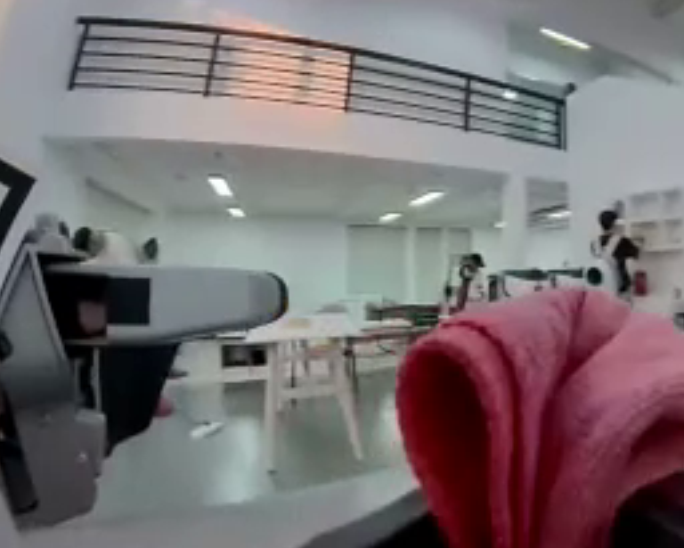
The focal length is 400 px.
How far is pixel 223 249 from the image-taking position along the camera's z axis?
19.237 ft

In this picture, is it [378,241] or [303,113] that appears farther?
[378,241]

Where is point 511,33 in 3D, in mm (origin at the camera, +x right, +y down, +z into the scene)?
(2105, -3466, 4854)

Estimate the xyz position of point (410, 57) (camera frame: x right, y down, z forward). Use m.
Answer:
(0.639, -2.579, 4.541)

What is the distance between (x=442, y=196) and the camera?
542.4 centimetres

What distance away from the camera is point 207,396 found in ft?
13.350

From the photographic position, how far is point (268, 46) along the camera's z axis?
4.301 m

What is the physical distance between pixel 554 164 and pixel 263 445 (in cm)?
454.0

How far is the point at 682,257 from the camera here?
2939mm

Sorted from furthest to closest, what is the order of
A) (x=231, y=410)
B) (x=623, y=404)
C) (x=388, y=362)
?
(x=388, y=362), (x=231, y=410), (x=623, y=404)

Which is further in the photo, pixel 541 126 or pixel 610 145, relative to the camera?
pixel 541 126

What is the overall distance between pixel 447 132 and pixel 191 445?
391.2cm

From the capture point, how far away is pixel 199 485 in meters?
2.252

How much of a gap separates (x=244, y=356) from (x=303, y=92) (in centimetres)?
284.2

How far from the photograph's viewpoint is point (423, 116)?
4531 mm

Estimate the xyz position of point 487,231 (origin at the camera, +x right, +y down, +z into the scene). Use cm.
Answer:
(216.8, -66.2, 594.3)

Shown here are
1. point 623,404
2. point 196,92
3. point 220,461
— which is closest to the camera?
point 623,404

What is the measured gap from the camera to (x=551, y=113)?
188.08 inches

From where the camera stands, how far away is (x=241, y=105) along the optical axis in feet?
13.845

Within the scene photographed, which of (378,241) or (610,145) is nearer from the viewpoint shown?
(610,145)

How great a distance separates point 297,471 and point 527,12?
5.701 m

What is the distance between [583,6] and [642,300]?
4408 millimetres

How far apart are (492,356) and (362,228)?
6.075 meters
